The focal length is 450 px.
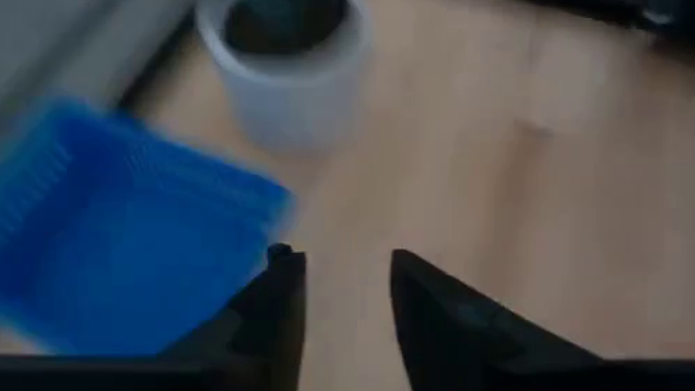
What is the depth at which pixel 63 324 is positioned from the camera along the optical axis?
0.774 ft

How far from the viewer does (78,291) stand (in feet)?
0.800

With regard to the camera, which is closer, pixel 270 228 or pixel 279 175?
pixel 270 228

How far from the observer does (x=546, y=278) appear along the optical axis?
0.852 feet

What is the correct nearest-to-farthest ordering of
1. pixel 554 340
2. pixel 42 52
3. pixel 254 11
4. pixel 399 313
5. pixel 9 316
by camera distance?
pixel 554 340, pixel 399 313, pixel 9 316, pixel 254 11, pixel 42 52

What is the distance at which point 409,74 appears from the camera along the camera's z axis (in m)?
0.316

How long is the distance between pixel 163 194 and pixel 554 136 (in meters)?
0.250

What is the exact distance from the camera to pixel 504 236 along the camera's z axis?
0.883 ft

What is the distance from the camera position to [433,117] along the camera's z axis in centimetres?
30.2

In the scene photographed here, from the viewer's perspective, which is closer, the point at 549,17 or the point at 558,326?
the point at 558,326

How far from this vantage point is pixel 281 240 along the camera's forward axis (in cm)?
26.3

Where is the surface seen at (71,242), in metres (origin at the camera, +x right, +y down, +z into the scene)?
(-0.163, 0.028, 0.255)

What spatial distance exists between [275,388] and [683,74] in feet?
1.223

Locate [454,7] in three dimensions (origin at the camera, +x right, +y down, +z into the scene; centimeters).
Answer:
(8.0, -14.1, 34.5)

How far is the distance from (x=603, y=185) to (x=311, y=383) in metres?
0.210

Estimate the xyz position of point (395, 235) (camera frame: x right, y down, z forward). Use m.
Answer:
(0.028, 0.023, 0.267)

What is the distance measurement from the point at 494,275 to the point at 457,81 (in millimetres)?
135

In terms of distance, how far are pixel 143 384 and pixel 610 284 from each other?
280 mm

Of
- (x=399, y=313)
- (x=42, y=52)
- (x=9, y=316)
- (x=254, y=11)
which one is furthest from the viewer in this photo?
(x=42, y=52)

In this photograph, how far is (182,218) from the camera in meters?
0.265

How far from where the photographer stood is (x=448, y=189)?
0.920 feet

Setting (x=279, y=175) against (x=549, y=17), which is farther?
(x=549, y=17)

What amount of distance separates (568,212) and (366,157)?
0.125 metres
